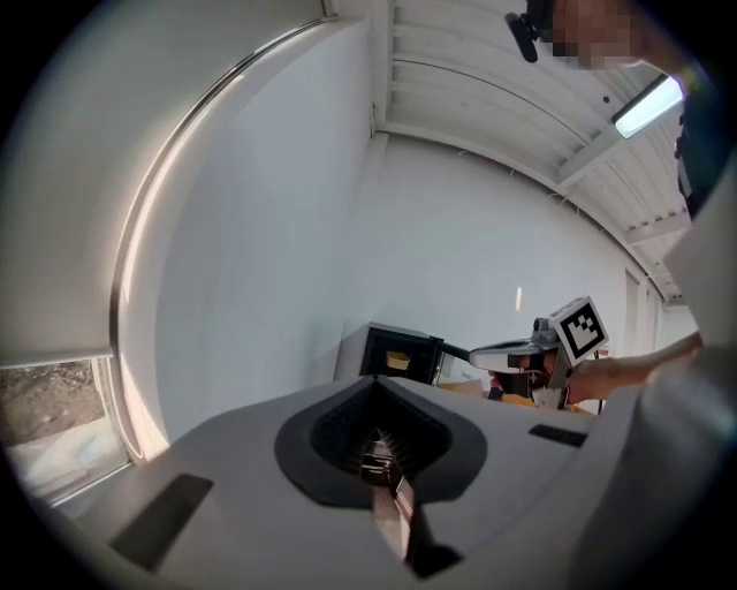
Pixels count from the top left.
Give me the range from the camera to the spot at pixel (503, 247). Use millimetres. From the viewpoint of this photo, the spot at pixel (503, 247) is 1248 mm away.
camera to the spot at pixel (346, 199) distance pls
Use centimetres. The range from the camera to the spot at pixel (346, 199) is 112.4 cm.
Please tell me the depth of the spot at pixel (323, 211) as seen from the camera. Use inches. The estimated depth of the spot at pixel (323, 211) from the camera is 32.1 in.
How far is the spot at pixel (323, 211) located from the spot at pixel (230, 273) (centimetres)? The distance of the spot at pixel (323, 211) from the spot at pixel (230, 273) is about 59.8 cm.
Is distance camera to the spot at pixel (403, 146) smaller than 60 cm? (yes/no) no
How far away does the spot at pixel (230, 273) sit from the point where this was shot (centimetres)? The camera sees the spot at pixel (230, 273) at a depth of 35.1 cm.
